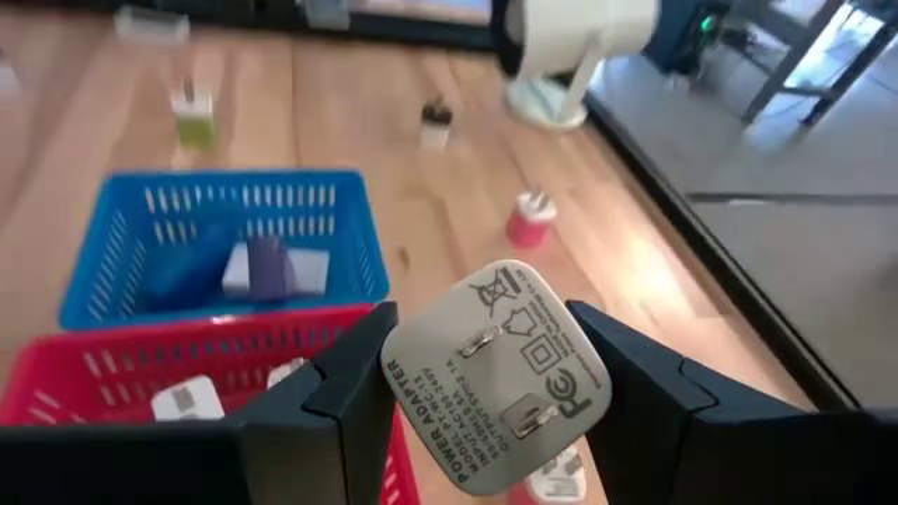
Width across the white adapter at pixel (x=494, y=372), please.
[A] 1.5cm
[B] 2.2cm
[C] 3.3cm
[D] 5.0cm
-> [C] 3.3cm
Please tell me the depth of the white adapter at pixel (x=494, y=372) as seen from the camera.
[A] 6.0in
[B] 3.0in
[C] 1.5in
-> [B] 3.0in
